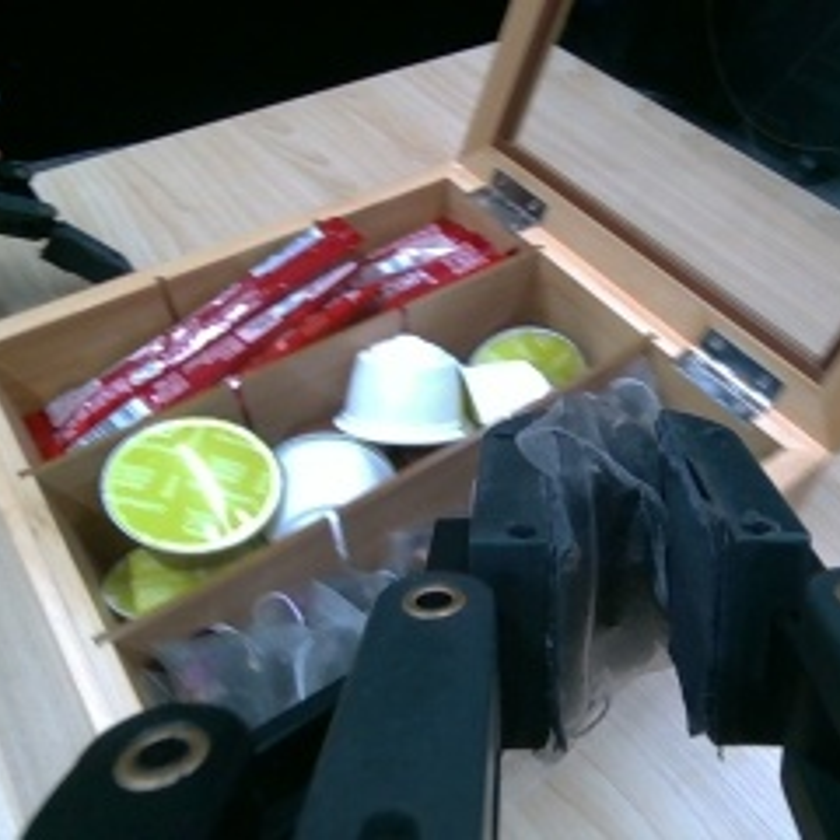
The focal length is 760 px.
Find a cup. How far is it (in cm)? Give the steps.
Position in the image: (407, 397)
Endpoints: (350, 374), (463, 414)
Size in the image = sqrt((463 - 350)^2 + (414 - 374)^2) = 120 px
Actual size ≈ 4.4 cm
Depth = focal length * actual size / size in the image = 760 * 4.4 / 120 = 27.9 cm
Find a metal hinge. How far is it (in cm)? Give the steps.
Position in the image: (733, 376)
Endpoints: (694, 347), (765, 404)
Size in the image = sqrt((765 - 694)^2 + (404 - 347)^2) = 91 px
Actual size ≈ 3.5 cm
Depth = focal length * actual size / size in the image = 760 * 3.5 / 91 = 29.2 cm
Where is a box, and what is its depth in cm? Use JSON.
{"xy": [722, 292], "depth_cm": 29.2}
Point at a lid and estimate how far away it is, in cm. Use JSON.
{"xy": [190, 474], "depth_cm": 24.6}
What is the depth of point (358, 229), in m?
0.346
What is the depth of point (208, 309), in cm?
30.8
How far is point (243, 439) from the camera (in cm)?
26.2
